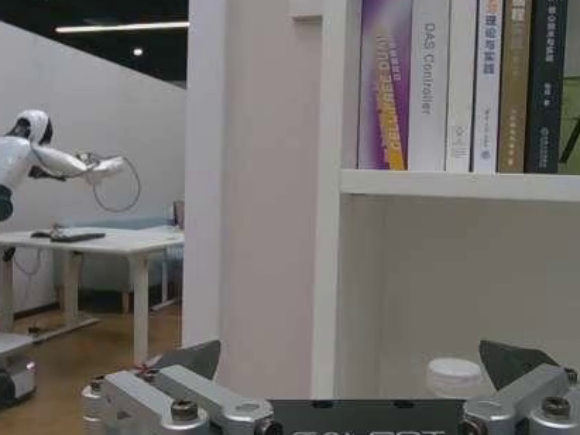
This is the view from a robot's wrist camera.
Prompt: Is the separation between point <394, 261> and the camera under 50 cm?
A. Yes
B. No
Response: B

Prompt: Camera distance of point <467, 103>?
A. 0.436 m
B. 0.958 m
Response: A

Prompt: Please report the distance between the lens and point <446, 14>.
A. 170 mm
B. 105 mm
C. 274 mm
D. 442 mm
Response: D

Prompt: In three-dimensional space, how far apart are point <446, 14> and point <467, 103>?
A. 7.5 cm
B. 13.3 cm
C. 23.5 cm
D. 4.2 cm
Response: A

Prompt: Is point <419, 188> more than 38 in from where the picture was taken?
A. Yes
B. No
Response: B

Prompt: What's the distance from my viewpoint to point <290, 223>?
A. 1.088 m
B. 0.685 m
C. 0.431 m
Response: B

